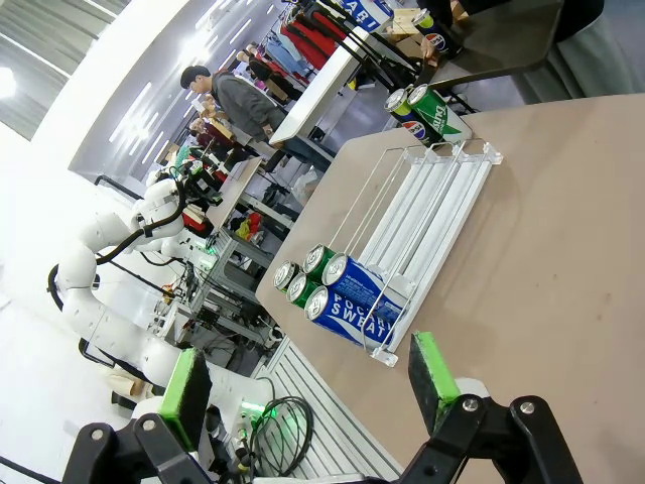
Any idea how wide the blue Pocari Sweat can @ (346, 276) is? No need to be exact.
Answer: 5 cm
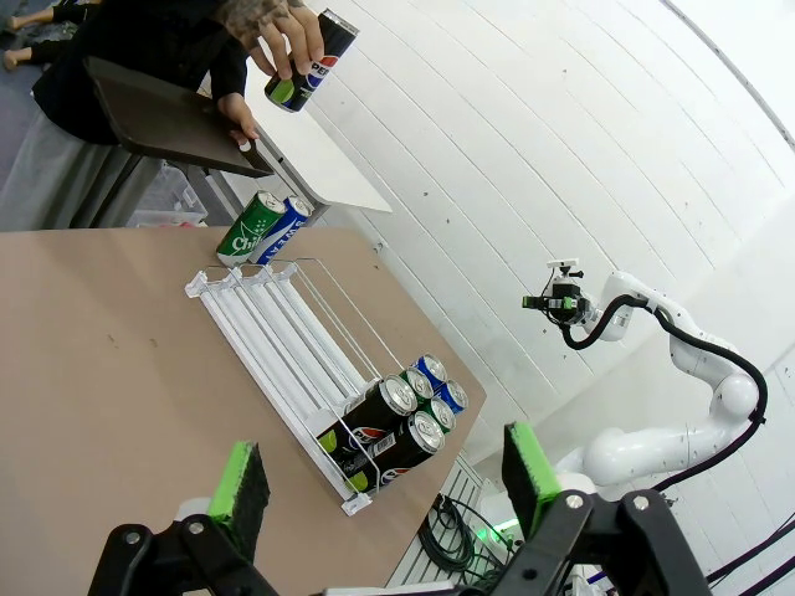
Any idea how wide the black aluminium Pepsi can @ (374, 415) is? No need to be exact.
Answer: 6 cm
